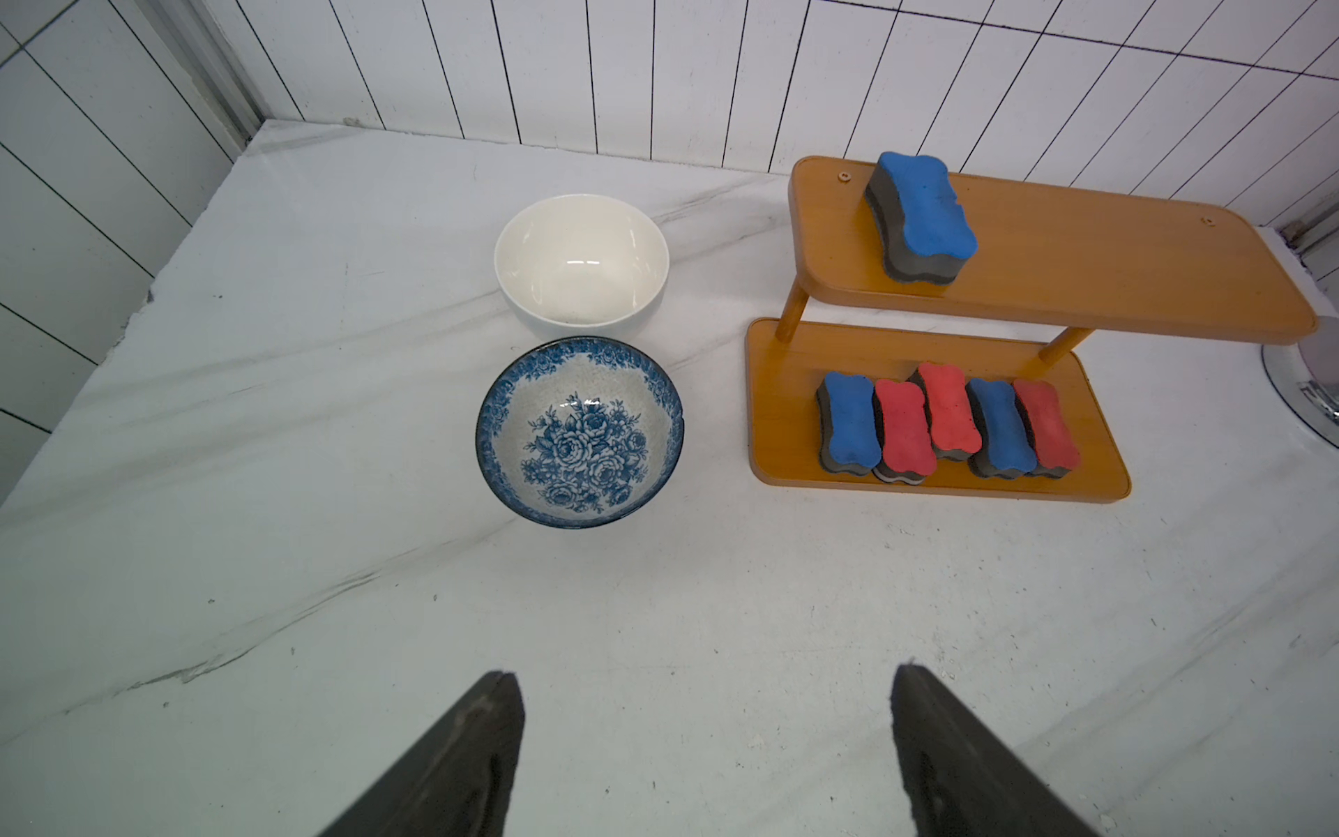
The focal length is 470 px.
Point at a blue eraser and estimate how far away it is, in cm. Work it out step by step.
Position in the image: (848, 455)
Opposite edges: (846, 375), (852, 472)
Span in the image = √((852 - 846)² + (472 - 375)²) = 97 px
Actual span ≈ 6.9 cm
Distance = focal length × actual span / span in the image = 470 × 6.9 / 97 = 33.4 cm
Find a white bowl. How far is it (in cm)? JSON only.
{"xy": [583, 254], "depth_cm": 36.9}
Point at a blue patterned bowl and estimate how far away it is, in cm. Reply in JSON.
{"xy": [579, 431], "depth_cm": 32.1}
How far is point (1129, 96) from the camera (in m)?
0.46
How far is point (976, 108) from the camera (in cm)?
46.7
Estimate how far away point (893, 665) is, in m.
0.29
